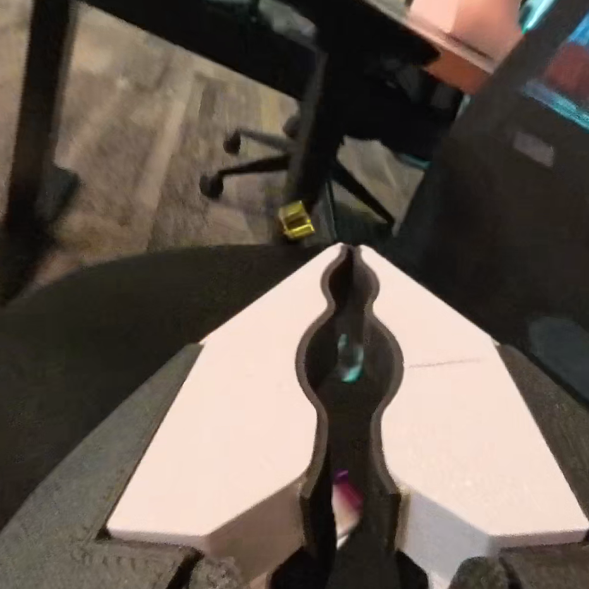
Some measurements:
(1) How far into the scene is the point at (145,334), counting from the camera?
Solution: 37.3 centimeters
(2) Find out if the point at (97,161) is farther than 60 centimeters from the camera
(yes/no)
Solution: yes
(3) Which one is less deep in the scene, the point at (481,514) or the point at (103,71)?
Solution: the point at (481,514)
(4) Which one is less deep in the scene, the point at (91,276) or the point at (234,359)?
Solution: the point at (234,359)
